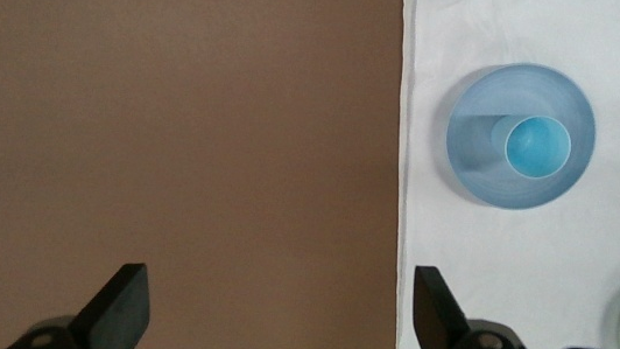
**Question:** Measure the width of the blue plate from the image.
**Answer:** That'd be about 199 mm.

**Question:** Compute the depth of the blue plate in camera coordinates.
**Answer:** 605 mm, roughly.

